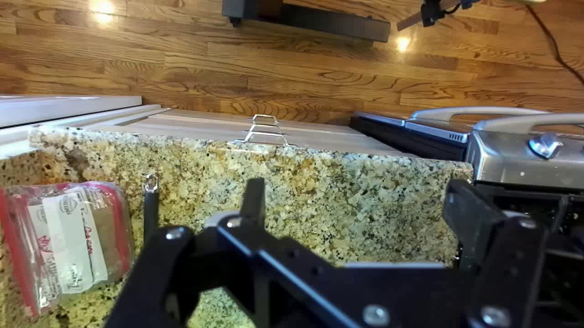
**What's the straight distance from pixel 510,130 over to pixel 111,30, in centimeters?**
Best guess: 152 cm.

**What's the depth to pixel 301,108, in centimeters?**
The depth is 156 cm.

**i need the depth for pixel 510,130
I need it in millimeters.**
The depth is 680 mm.

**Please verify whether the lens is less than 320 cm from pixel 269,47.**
Yes.

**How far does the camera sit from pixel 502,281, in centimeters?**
Maybe 8 cm.

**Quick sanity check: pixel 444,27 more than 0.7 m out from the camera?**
Yes.

